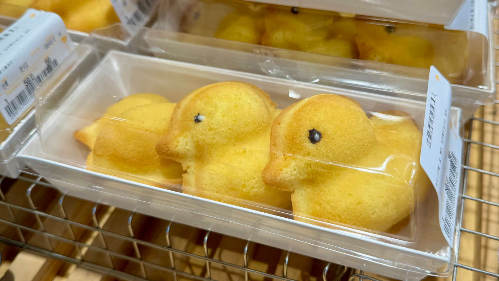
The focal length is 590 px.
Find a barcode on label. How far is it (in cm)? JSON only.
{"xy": [450, 192], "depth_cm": 22.0}
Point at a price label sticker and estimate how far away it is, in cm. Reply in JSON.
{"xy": [442, 151], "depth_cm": 22.0}
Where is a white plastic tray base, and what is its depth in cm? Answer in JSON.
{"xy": [210, 210], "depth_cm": 22.6}
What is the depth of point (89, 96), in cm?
27.2
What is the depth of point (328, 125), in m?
0.221
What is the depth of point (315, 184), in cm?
22.3
